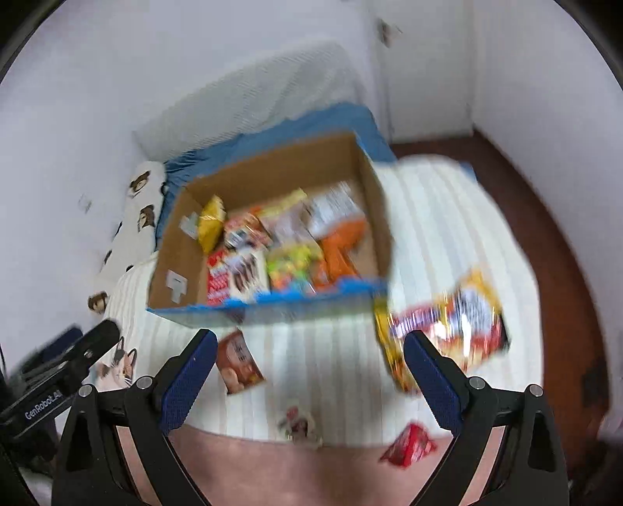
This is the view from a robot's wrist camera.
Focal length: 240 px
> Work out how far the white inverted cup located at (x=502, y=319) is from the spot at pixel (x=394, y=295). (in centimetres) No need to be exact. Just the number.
white inverted cup not visible
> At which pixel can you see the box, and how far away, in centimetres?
(x=171, y=257), 37 cm
